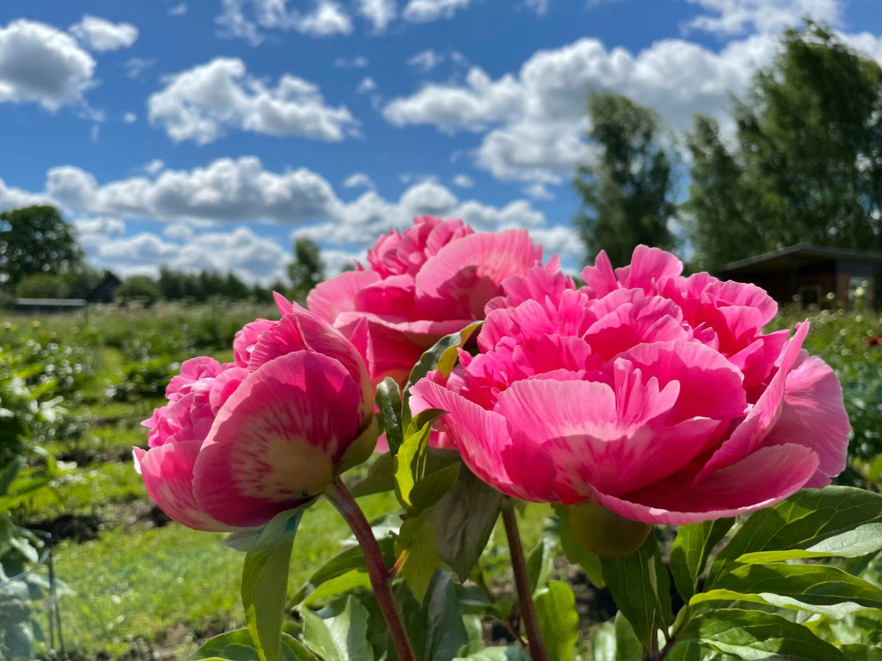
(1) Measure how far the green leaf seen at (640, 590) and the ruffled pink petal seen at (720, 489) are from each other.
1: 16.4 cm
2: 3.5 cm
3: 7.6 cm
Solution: 3
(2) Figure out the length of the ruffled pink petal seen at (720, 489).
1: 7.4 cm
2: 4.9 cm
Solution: 1
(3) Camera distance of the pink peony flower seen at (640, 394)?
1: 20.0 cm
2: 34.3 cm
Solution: 2
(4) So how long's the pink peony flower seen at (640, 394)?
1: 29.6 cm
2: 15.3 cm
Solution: 2
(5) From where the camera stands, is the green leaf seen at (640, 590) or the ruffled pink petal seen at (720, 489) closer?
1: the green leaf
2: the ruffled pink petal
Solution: 2
